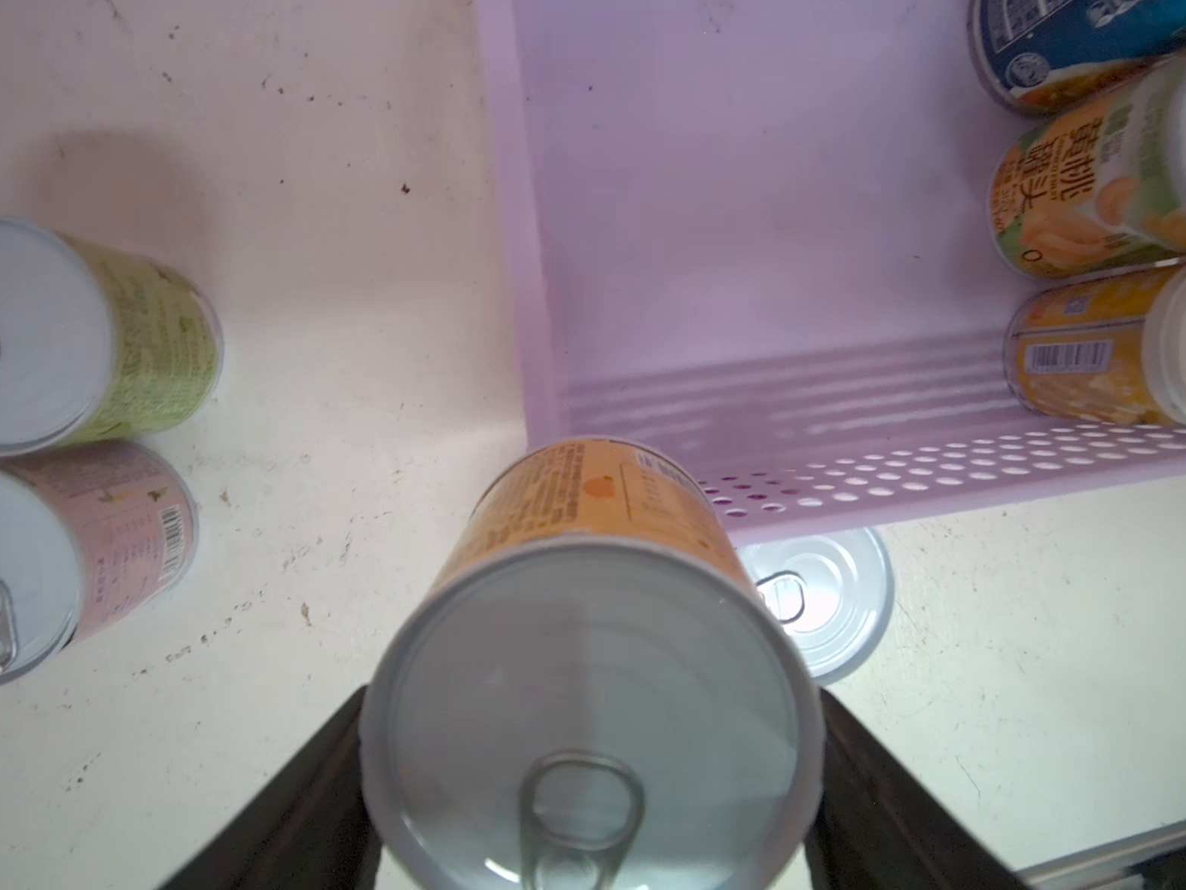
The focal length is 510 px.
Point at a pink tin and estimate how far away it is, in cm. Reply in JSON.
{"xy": [25, 566], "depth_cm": 17.3}
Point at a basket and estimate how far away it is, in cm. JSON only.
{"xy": [730, 181], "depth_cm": 24.4}
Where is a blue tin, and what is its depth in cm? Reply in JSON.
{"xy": [1089, 32], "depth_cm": 21.2}
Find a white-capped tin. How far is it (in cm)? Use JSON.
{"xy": [1153, 166], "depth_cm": 19.4}
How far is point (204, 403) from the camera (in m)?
0.229
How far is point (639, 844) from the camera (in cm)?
8.8
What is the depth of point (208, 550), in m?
0.235
